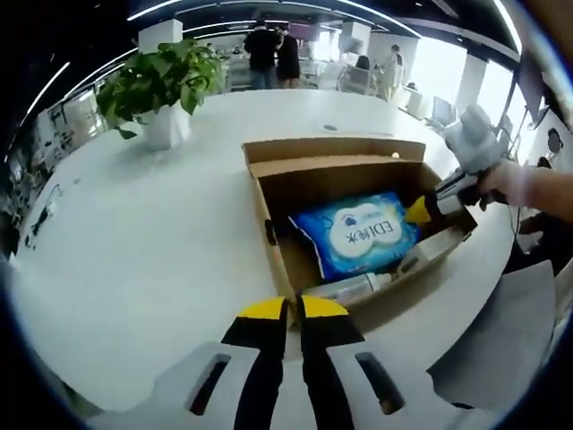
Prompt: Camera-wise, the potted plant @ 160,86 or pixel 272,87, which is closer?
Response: the potted plant @ 160,86

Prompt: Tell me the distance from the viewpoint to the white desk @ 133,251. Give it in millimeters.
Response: roughly 217 mm

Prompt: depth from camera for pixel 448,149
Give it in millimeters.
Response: roughly 599 mm

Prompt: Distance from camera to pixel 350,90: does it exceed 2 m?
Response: yes

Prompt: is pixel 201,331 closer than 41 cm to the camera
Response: yes

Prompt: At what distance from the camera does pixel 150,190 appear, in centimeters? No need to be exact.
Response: roughly 31 cm

